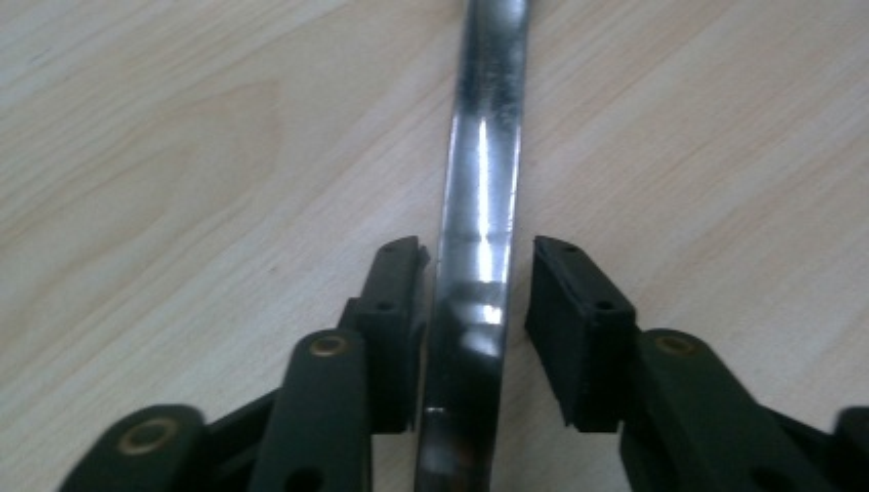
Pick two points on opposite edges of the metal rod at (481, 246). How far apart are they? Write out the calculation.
Actual size ≈ 1.4 cm
Edge pixels: (441, 243), (510, 249)
Apparent size = √((510 - 441)² + (249 - 243)²) = 69 px
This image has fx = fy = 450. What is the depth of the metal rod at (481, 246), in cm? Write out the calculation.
Distance from the camera = focal length × actual size / apparent size = 450 × 1.4 / 69 = 9.1 cm
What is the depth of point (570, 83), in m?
0.125
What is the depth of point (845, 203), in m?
0.119
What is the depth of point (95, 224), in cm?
11.5
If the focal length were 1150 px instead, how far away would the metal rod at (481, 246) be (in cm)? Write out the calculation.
Distance from the camera = focal length × actual size / apparent size = 1150 × 1.4 / 69 = 23.3 cm
